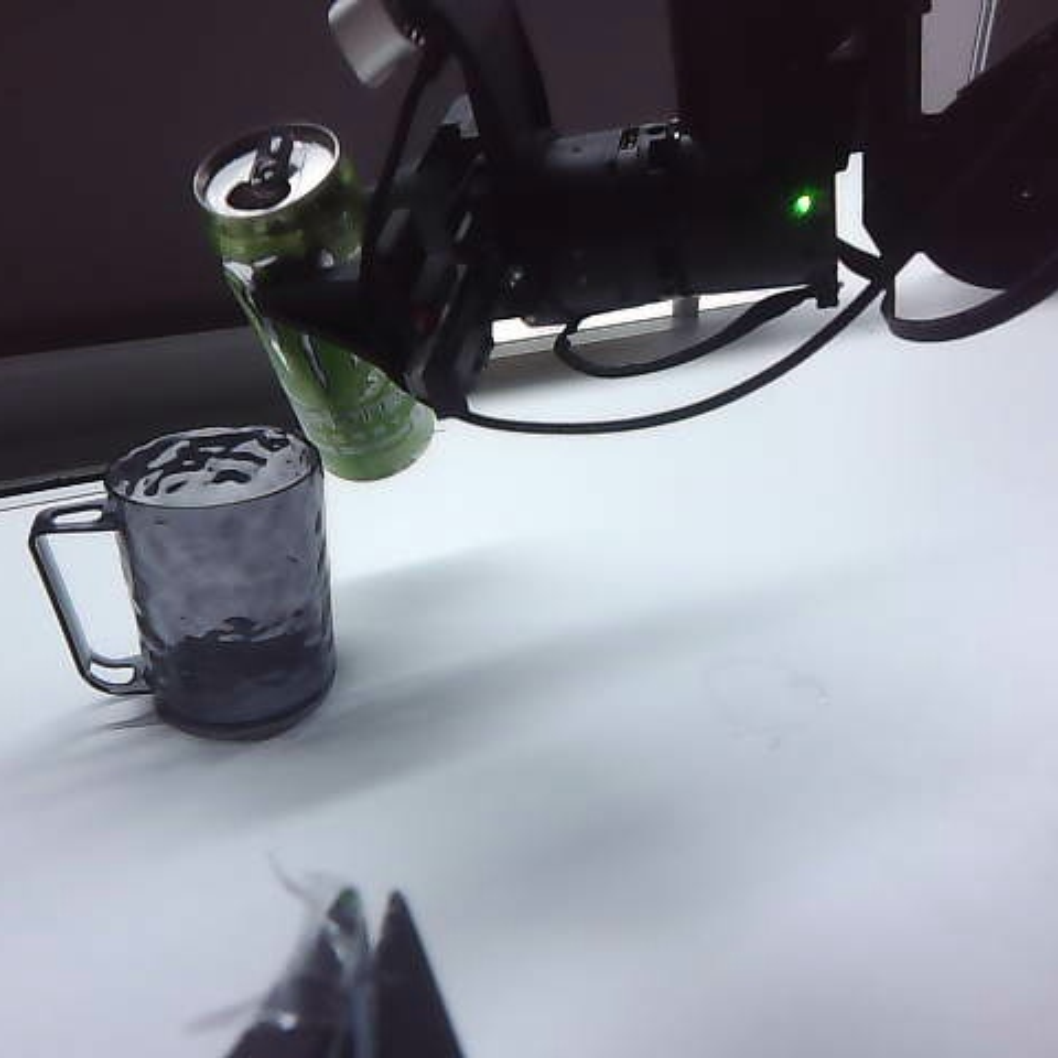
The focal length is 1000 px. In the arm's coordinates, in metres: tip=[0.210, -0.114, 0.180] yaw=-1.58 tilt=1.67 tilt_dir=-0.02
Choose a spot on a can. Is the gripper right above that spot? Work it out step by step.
Can: pixel (281, 197)
Where the gripper would land: below the picture
Gap right in the picture ≈ -0.054 m
Gap up in the picture ≈ 0.289 m
Picture right, in the arm's axes = (cos(yaw), sin(yaw)) = (cos(-1.58), sin(-1.58)) = (-0.009, -1.000)
Picture up, in the arm's axes = (-sin(yaw), cos(yaw)) = (1.000, -0.009)
Move = gap right × picture right + gap up × picture up = -0.054 × (-0.009, -1.000) + 0.289 × (1.000, -0.009) = (0.289, 0.051) m
Goal = tip + move = (0.210, -0.114) + (0.289, 0.051) = (0.499, -0.063) m
Length of the move = √(0.289² + 0.051²) = 0.293 m
Lined up (within 0.02 m)? 0.293 ≥ 0.02, so no
